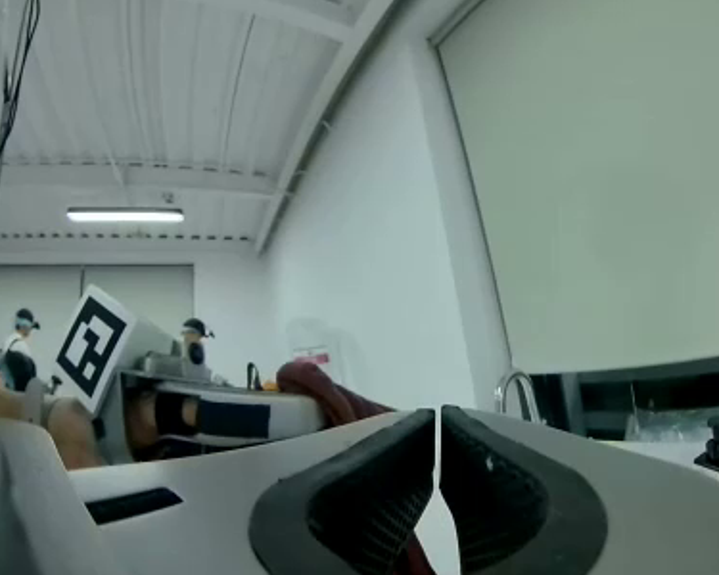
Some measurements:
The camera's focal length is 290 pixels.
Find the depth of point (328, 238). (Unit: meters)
1.970

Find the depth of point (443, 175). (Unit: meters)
0.981

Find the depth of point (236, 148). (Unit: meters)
2.543

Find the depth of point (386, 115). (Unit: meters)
1.299

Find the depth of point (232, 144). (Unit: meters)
2.477

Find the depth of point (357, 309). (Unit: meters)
1.584

